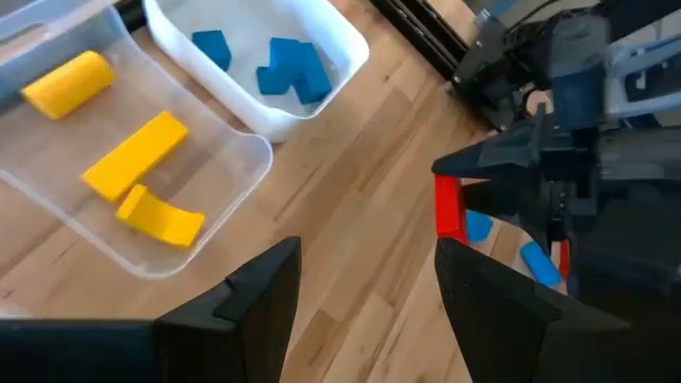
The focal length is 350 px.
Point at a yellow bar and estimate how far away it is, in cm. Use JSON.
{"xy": [126, 164], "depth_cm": 28.9}
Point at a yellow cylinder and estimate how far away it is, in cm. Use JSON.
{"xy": [67, 86], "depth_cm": 27.6}
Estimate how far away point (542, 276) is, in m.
0.49
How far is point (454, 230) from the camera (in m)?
0.26
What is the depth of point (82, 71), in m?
0.28
